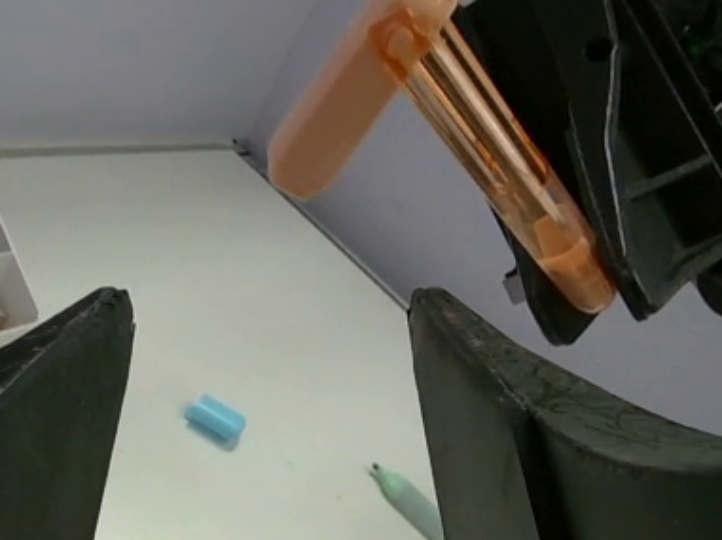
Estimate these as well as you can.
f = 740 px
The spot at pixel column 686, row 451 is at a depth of 0.066 m.
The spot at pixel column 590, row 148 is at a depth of 0.179 m.
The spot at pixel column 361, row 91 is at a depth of 0.132 m.
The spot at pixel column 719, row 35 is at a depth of 0.269 m.
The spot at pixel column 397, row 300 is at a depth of 0.885 m.
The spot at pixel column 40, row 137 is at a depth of 0.773 m.
